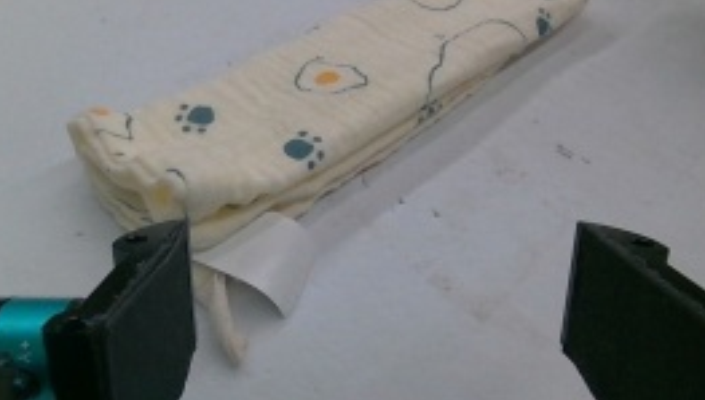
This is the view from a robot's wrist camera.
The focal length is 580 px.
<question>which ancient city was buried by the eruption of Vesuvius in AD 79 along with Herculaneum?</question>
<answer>Pompeii</answer>
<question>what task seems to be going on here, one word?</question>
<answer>grasping</answer>
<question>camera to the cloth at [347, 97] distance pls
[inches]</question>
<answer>9.0 inches</answer>
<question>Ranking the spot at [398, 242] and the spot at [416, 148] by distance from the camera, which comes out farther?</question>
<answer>The spot at [416, 148]</answer>
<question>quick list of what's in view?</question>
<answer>A folded patterned cloth with a white tag and a small loop, a pale scuffed surface, two black gripper fingers and a bit of teal hardware.</answer>
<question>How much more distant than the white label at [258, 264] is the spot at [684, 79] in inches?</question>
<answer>5.1 inches</answer>
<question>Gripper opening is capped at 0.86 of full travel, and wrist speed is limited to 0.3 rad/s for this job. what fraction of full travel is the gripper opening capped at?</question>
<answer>0.86 of full travel</answer>
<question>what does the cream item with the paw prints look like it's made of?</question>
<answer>soft woven fabric</answer>
